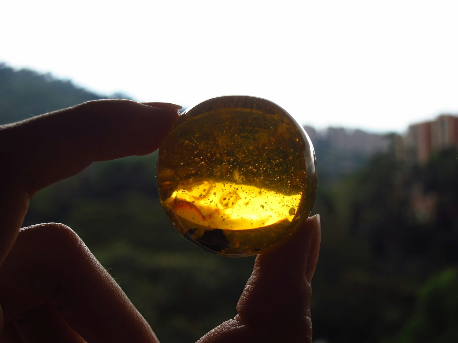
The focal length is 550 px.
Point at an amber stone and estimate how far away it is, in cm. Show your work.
Pixel: (236, 175)
Endpoints: (191, 108), (283, 241)
Span in the image = sqrt((283 - 191)^2 + (241 - 108)^2) = 162 px
Real span: about 3.7 cm
Depth = focal length * real span / span in the image = 550 * 3.7 / 162 = 12.6 cm
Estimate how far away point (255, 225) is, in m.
0.12
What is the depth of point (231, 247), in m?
0.13
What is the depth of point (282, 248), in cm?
13.2
